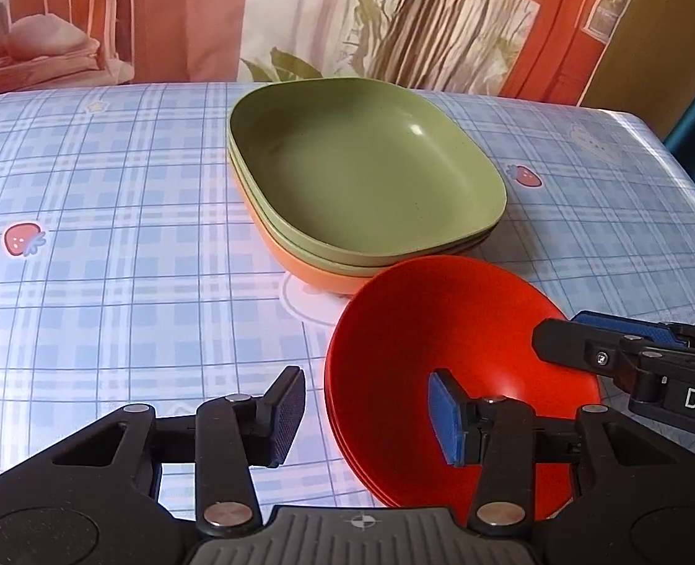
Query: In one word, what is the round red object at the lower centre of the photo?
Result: bowl
Query: What's the depth to the plates at <367, 171>? Answer in inches. Round it.
Result: 11 inches.
Query: What's the depth of the point at <250, 121> in this frame? Answer in inches. Round it.
Result: 10 inches.
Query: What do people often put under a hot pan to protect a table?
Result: a trivet
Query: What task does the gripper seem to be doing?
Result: picking up or stacking dishes
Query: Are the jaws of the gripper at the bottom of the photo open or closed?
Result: open
